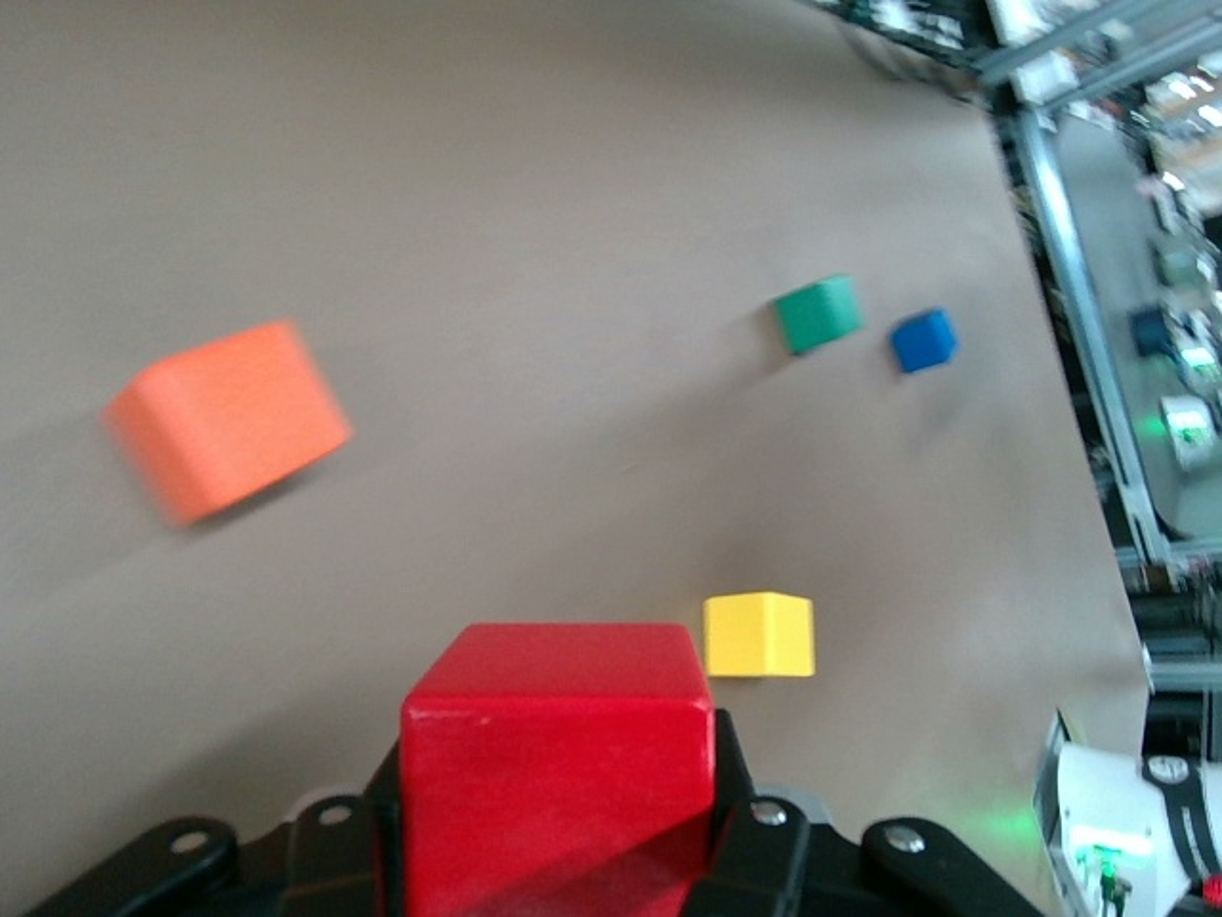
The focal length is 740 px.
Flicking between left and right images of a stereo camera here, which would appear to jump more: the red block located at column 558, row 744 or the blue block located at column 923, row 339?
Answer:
The red block.
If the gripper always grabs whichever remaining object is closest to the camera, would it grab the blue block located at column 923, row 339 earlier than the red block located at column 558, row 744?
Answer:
No.
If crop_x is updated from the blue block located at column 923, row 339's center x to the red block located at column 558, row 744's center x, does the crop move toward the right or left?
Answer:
Left.
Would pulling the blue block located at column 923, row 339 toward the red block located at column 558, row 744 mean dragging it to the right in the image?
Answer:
No.
